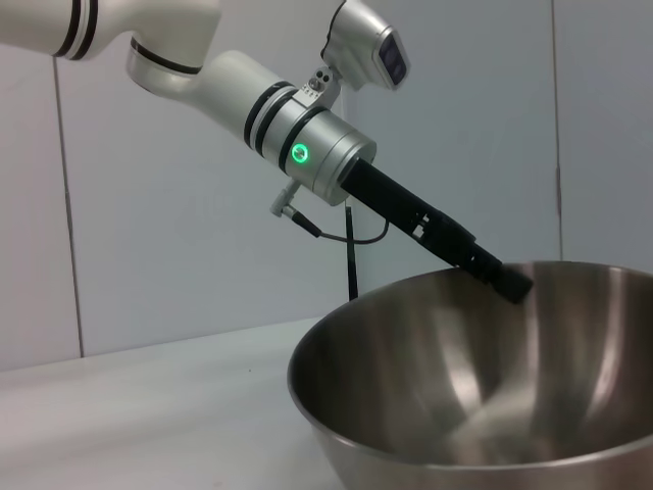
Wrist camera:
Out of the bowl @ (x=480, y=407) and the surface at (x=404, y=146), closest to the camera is the bowl @ (x=480, y=407).
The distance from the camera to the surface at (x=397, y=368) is 44.5 centimetres.
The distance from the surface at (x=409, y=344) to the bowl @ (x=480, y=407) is 6.5 centimetres.
